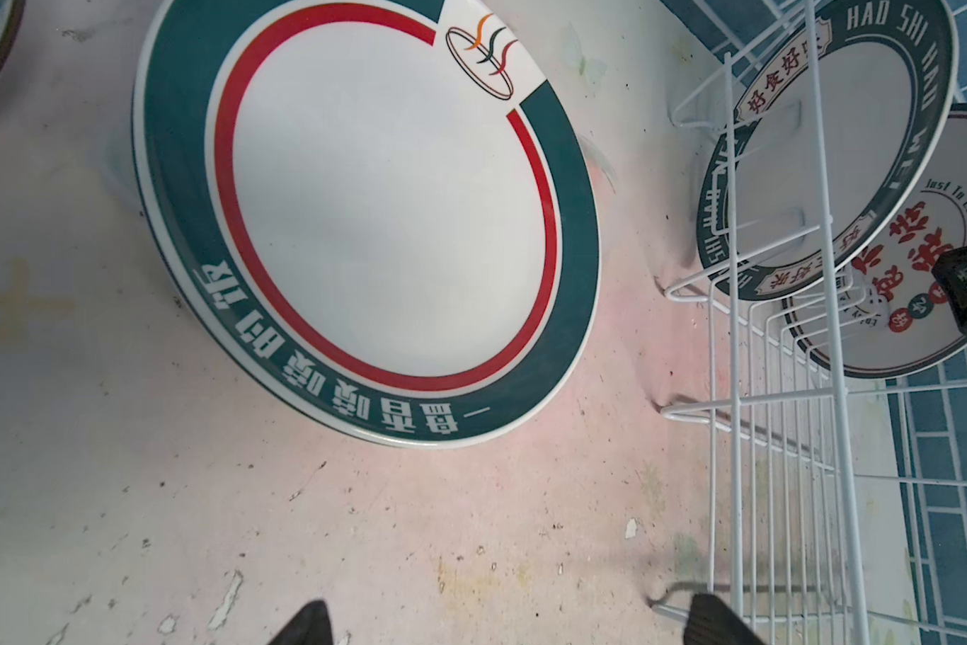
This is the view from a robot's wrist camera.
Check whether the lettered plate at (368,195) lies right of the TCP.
no
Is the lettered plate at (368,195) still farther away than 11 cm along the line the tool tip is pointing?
yes
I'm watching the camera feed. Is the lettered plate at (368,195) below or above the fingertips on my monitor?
above
